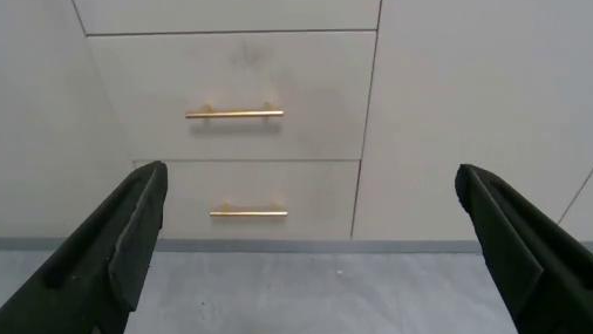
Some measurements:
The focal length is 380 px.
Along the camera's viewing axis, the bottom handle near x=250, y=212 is 0.769 m out.
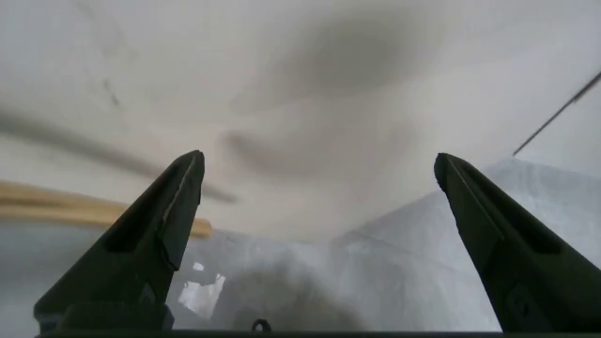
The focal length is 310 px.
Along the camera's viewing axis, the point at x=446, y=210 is 0.660 m out.
